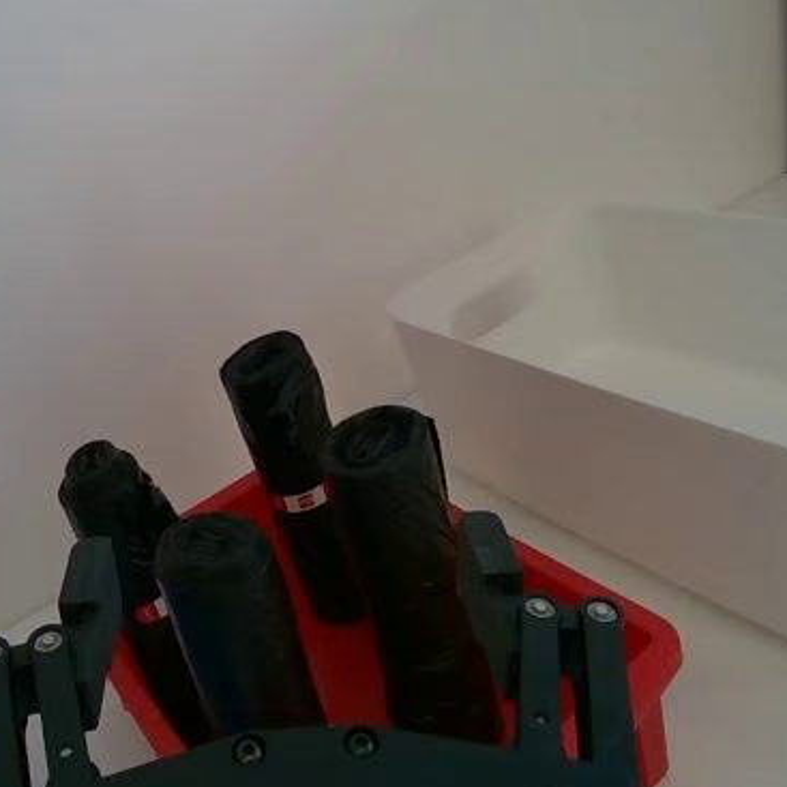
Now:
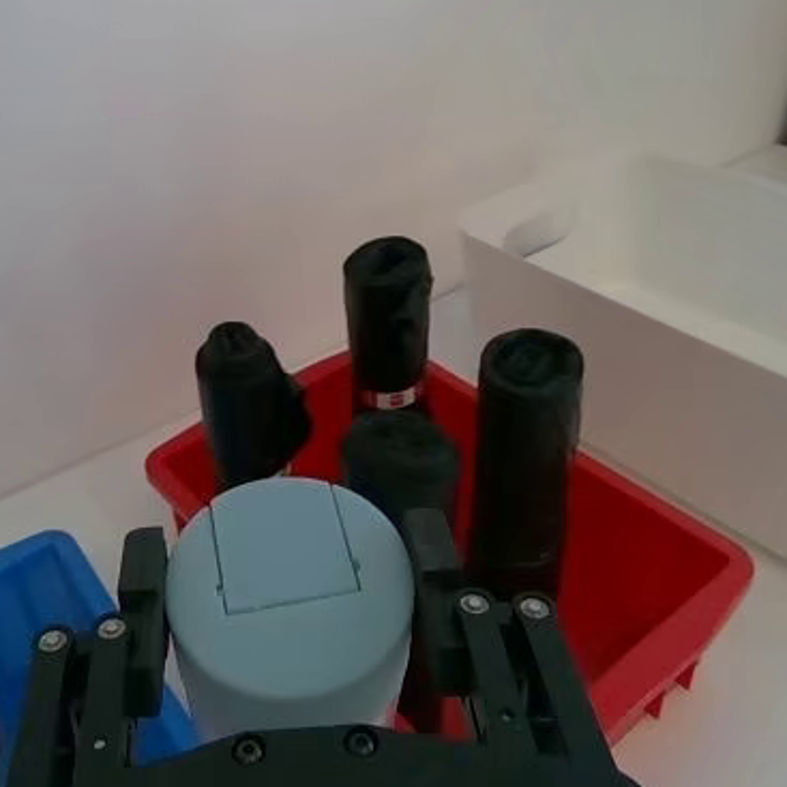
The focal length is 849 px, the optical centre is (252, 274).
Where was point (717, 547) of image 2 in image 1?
[640, 626]
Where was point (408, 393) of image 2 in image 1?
[317, 492]
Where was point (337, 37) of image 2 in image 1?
[238, 147]
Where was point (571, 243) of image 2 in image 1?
[533, 311]
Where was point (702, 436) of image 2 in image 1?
[650, 498]
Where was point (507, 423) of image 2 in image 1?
[353, 510]
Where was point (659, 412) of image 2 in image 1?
[605, 478]
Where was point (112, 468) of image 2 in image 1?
hidden
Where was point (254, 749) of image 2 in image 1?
on the gripper
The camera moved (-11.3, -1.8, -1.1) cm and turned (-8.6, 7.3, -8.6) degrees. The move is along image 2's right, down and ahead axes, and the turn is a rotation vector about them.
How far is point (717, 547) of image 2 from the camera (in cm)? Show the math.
Match in image 1: (640, 626)
Lens distortion: small
Without the rotation = (640, 626) rotated by (8.6, -7.3, 8.6) degrees = (458, 514)
Shift in x = 458 - 717 = -259 px
Pixels from centre = 458 - 252 = 206 px
Depth = (focal length * move right - pixels from centre * move ahead) / shift = (849 * (-11.3) - 206 * (-1.1)) / (-259) = (-9593.7 - (-226.6)) / (-259) = -9367.1 / (-259) = 36.2 cm
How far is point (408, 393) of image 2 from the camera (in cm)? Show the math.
Match in image 1: (317, 492)
Lens distortion: small
Without the rotation = (317, 492) rotated by (8.6, -7.3, 8.6) degrees = (186, 360)
Shift in x = 186 - 408 = -222 px
Pixels from centre = 186 - 252 = -66 px
Depth = (focal length * move right - pixels from centre * move ahead) / shift = (849 * (-11.3) - (-66) * (-1.1)) / (-222) = (-9593.7 - 72.6) / (-222) = -9666.3 / (-222) = 43.5 cm
